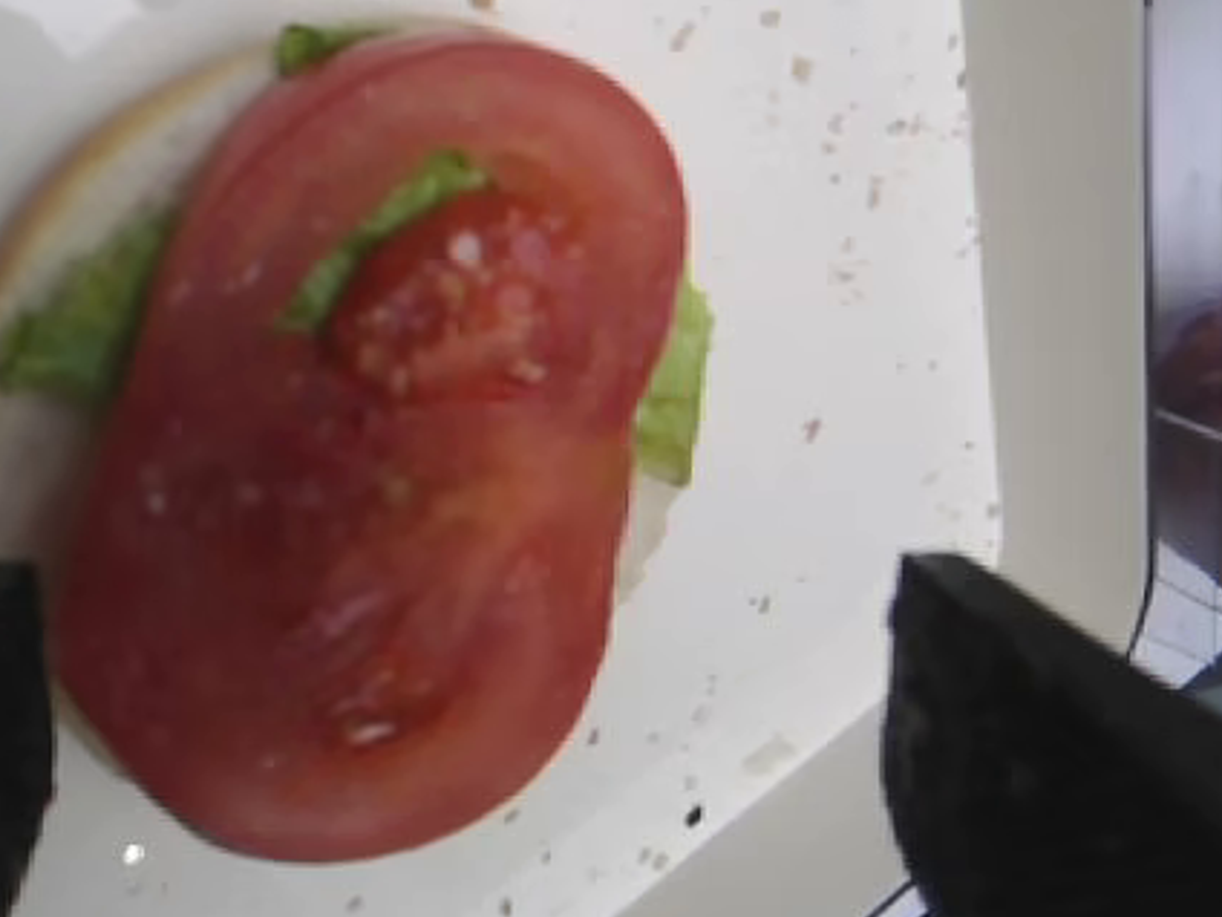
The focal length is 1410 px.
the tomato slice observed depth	6 inches.
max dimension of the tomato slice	4 inches.
